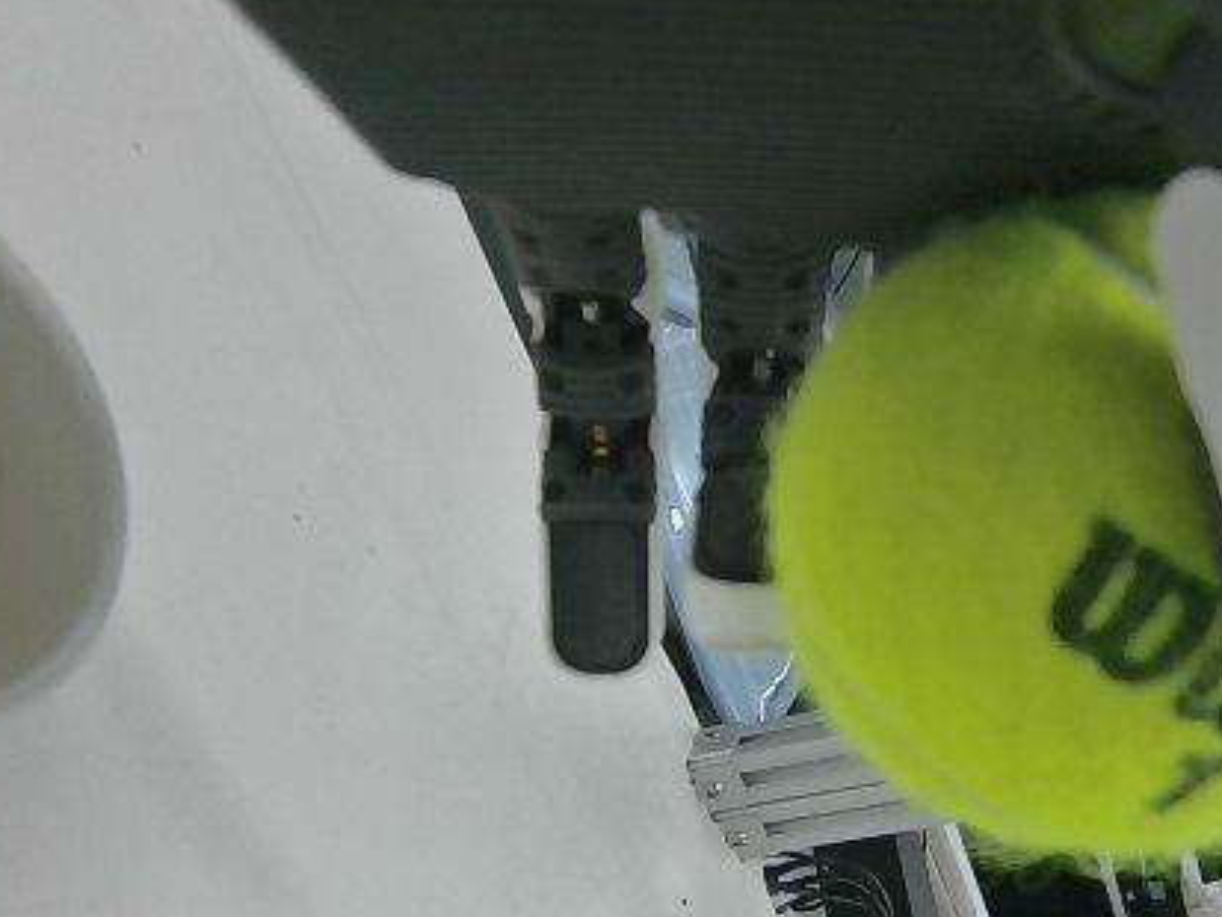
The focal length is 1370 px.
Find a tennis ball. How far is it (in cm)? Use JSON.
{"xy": [1034, 545], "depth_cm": 9.4}
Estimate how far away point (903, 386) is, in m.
0.098
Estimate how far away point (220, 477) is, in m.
0.395
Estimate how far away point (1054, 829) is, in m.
0.106
